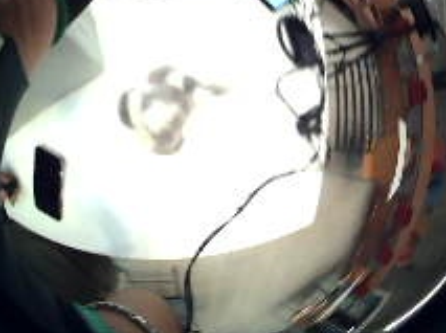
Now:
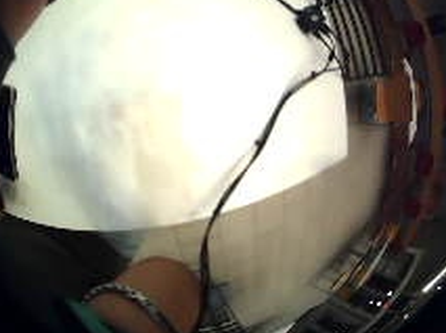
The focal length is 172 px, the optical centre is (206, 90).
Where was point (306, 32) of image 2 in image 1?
[302, 134]
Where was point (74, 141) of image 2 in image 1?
[111, 211]
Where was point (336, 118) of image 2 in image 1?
[309, 198]
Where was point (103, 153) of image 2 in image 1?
[135, 222]
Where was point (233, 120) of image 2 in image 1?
[230, 207]
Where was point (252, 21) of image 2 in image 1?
[261, 133]
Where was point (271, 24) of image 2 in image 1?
[275, 132]
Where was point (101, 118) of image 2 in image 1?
[136, 201]
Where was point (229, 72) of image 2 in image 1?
[234, 176]
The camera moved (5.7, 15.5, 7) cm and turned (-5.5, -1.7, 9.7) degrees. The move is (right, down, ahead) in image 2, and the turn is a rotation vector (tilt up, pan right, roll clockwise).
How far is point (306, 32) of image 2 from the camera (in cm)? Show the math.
In image 1: (302, 134)
Lens distortion: too large to triangulate
Depth ≈ 30.7 cm
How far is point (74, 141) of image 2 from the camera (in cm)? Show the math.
In image 1: (111, 211)
Lens distortion: too large to triangulate
Depth ≈ 18.9 cm
